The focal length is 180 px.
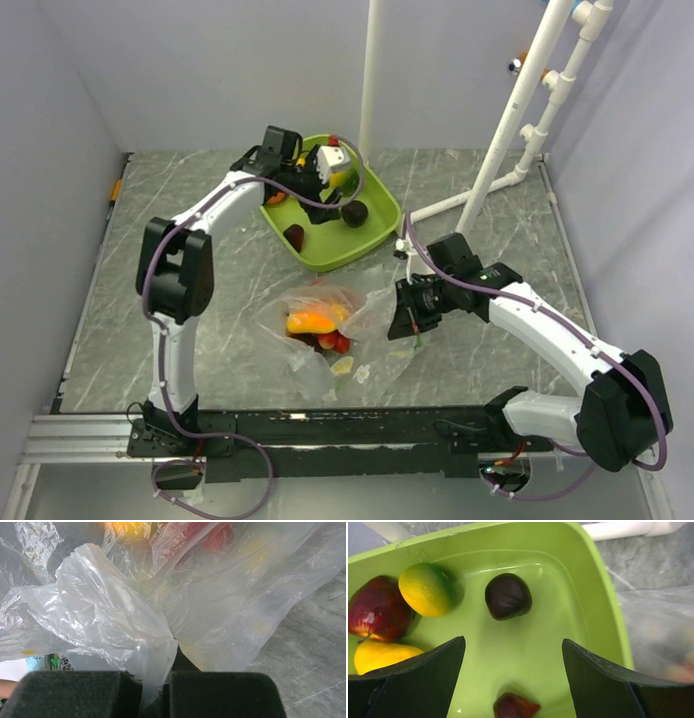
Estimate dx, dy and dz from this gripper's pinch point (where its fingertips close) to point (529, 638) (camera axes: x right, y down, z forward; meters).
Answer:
(0.019, 0.009, 0.119)

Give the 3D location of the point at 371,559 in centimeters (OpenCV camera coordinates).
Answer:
(-18.5, -7.7, 21.7)

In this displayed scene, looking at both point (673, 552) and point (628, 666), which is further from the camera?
point (673, 552)

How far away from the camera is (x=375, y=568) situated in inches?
8.99

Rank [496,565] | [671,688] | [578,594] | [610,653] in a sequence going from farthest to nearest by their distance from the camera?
[496,565] > [578,594] > [610,653] > [671,688]

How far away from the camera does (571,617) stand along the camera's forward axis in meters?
0.267

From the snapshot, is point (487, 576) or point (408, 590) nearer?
point (408, 590)

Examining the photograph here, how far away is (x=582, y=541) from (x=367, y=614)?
273 mm

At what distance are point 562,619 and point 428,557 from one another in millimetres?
208

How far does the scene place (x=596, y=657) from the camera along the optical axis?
0.100 m

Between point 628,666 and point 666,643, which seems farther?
point 666,643

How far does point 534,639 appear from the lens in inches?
10.53

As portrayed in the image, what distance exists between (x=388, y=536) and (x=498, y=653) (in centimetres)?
20.2

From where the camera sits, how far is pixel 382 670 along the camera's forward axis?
78 mm

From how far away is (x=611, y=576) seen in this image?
0.272 meters

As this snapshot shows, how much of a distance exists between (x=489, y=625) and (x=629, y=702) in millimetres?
231

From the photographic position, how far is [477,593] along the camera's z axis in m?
0.279

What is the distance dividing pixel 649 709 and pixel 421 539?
0.256 metres

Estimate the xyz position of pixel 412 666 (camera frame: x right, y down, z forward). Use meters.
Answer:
(-0.052, 0.022, 0.084)

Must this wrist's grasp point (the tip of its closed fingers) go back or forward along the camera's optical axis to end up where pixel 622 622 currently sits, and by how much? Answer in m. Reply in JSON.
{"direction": "forward", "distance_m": 0.038}

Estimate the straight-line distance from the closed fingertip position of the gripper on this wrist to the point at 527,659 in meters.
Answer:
0.123

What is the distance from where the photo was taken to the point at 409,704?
76mm

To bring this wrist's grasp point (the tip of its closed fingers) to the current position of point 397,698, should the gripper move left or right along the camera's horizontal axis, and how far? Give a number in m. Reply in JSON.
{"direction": "left", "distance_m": 0.042}

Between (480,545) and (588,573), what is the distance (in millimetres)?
145

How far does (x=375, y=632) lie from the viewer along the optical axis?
22.2 cm

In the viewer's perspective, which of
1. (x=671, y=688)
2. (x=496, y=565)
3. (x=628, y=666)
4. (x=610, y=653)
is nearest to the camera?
(x=671, y=688)

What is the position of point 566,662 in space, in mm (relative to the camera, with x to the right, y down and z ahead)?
(36, 32, 136)
